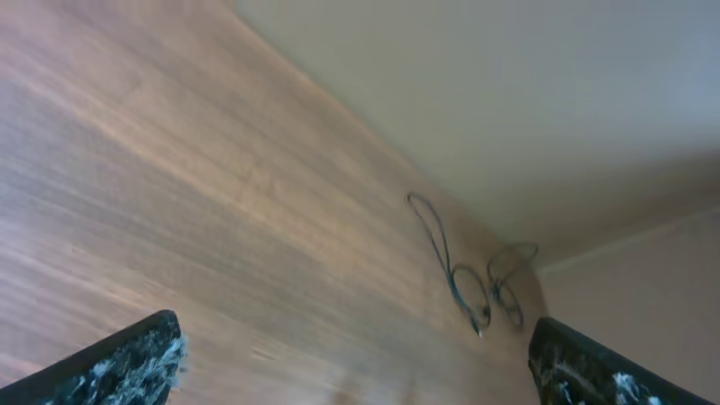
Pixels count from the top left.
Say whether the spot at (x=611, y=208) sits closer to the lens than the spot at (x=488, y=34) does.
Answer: no
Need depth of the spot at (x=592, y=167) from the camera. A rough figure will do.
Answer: Depth: 85 cm.
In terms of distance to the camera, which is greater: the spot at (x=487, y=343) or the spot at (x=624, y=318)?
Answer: The spot at (x=624, y=318).
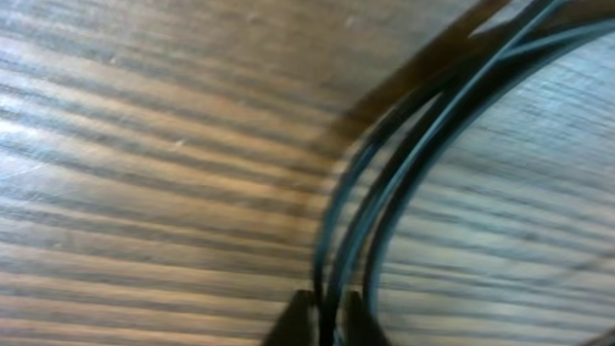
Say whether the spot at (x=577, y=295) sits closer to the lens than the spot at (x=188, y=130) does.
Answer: no
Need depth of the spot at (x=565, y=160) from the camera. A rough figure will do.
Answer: Depth: 9 cm.
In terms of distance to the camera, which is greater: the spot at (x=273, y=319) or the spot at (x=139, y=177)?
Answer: The spot at (x=273, y=319).
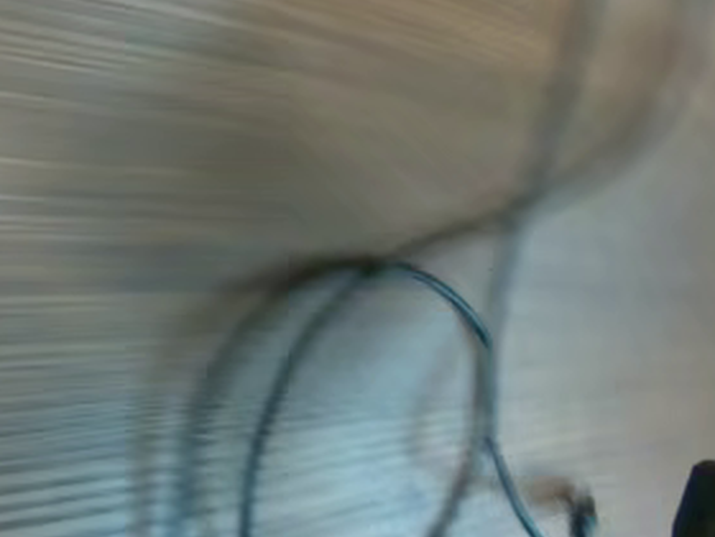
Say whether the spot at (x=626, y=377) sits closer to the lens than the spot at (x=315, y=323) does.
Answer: no
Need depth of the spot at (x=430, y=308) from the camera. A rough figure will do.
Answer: Depth: 30 cm.
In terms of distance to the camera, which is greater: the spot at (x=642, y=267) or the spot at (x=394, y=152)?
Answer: The spot at (x=642, y=267).
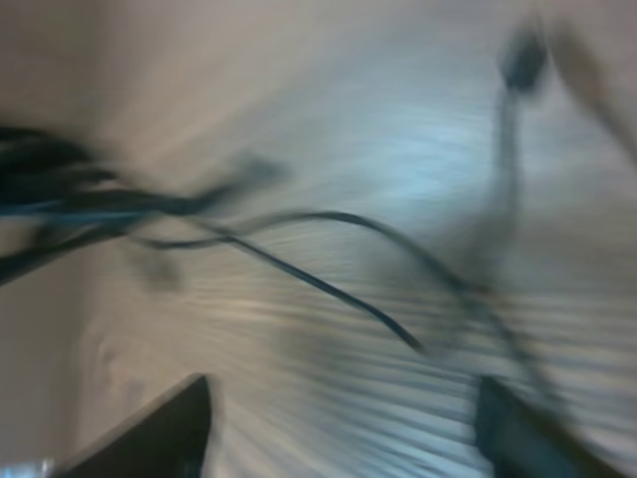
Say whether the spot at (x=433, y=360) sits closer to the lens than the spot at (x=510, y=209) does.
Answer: no
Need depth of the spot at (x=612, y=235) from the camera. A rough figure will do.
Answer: Depth: 13 cm.
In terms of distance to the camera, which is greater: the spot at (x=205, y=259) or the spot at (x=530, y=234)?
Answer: The spot at (x=205, y=259).
